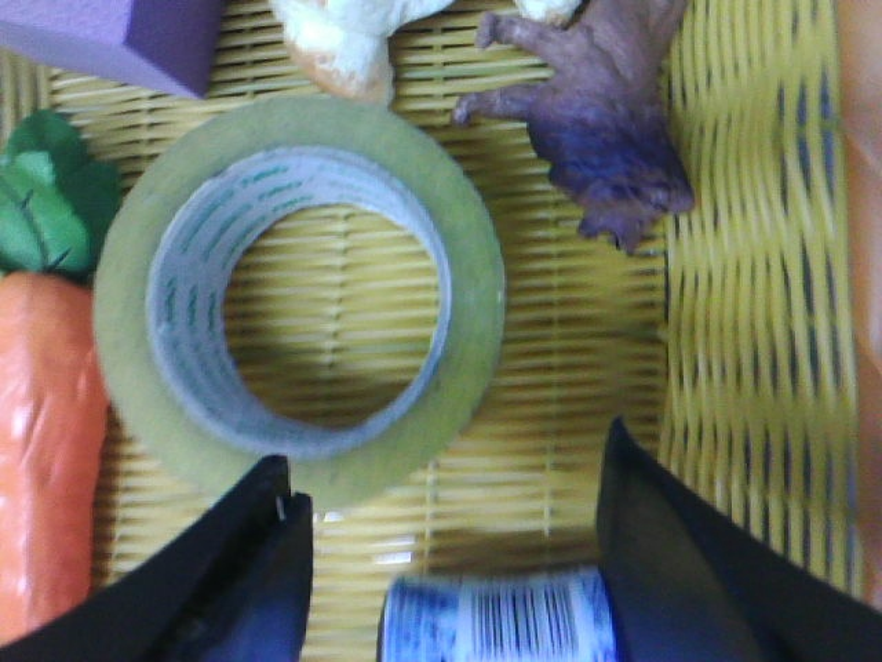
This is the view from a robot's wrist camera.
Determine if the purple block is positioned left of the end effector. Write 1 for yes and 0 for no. 1
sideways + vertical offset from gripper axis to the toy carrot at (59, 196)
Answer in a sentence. The sideways and vertical offset from the gripper's axis to the toy carrot at (59, 196) is 4.6 inches left and 1.3 inches up.
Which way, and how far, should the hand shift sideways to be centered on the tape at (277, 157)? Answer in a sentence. The left/right displacement of the tape at (277, 157) relative to the tool tip is 1.9 inches left.
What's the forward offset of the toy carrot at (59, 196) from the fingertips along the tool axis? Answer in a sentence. Projected onto the approach axis, the distance from the fingertips to the toy carrot at (59, 196) comes to 4.1 inches.
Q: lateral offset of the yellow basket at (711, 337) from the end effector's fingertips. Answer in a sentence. Relative to the jaws, the side-to-side position of the yellow basket is 3.1 inches right.
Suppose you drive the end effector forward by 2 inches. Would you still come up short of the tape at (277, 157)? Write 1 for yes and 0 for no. 1
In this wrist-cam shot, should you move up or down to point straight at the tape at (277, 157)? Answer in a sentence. The gripper, to aim squarely at the tape at (277, 157), must move in the image up.
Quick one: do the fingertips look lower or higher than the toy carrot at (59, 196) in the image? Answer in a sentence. The fingertips are lower in the image.
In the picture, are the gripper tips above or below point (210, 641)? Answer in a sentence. The gripper tips appear above point (210, 641) in the picture.
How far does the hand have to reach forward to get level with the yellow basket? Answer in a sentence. The approach depth from the fingertips to the yellow basket is about 3.6 inches.
